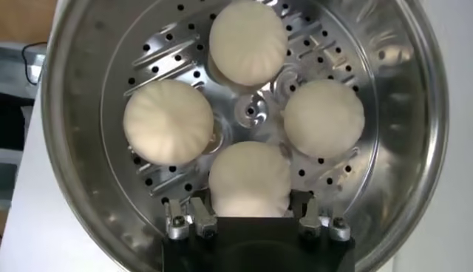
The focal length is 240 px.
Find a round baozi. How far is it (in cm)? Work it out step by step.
Position in the image: (250, 179)
Endpoints: (208, 179), (290, 179)
Span in pixels = 290 - 208 = 82 px
Actual span ~ 7.8 cm
Distance from the camera = focal length * actual span / span in pixels = 240 * 7.8 / 82 = 22.8 cm
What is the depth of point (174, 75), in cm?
23.9
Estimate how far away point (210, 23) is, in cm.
24.7
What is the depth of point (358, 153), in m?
0.251
